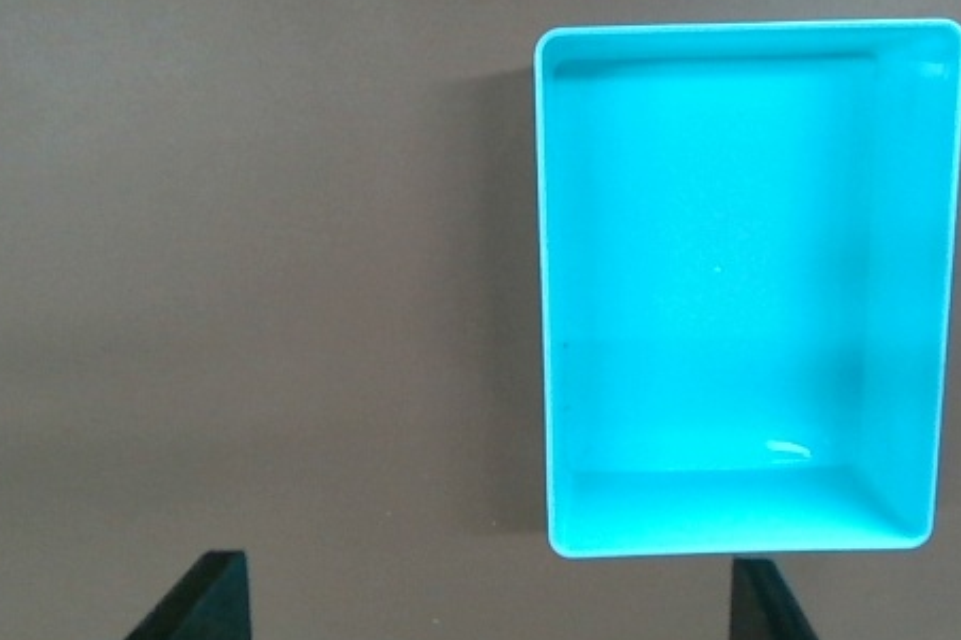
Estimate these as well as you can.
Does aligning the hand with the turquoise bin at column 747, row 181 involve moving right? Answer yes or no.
Yes.
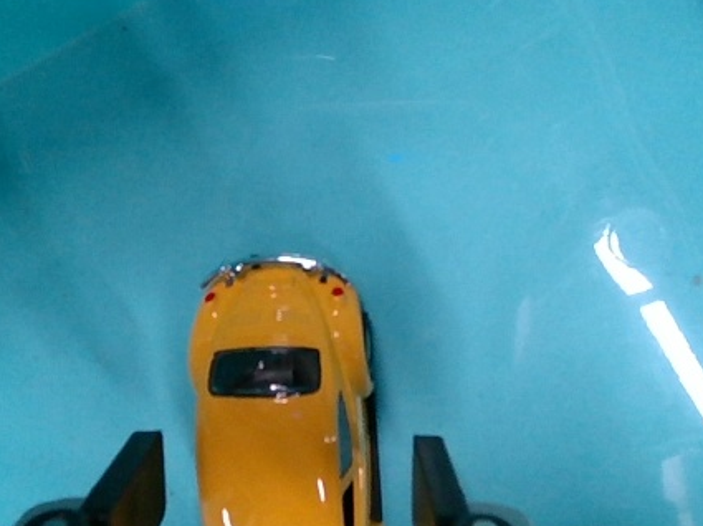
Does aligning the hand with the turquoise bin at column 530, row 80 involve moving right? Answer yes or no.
Yes.
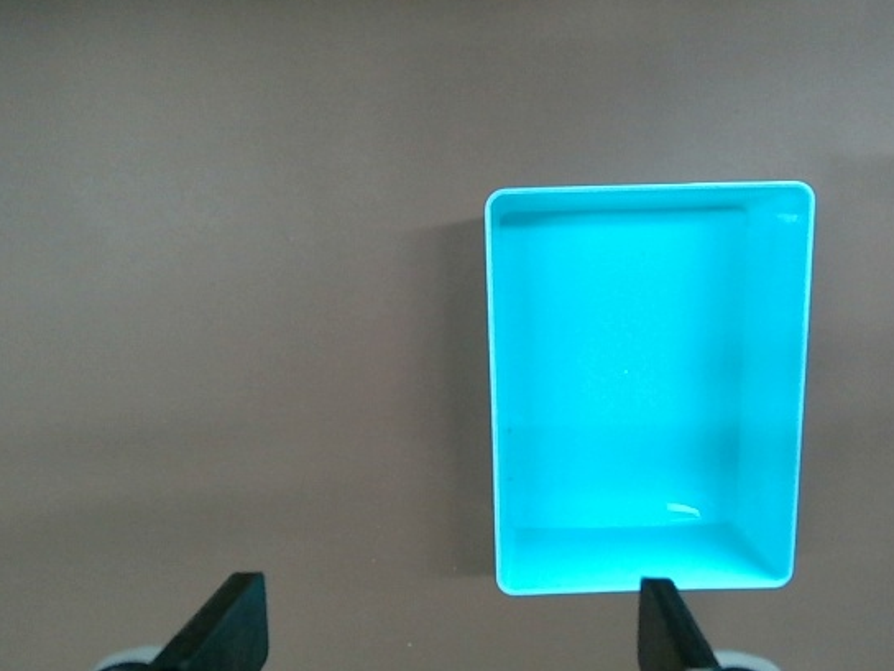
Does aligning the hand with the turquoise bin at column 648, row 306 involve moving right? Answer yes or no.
Yes.
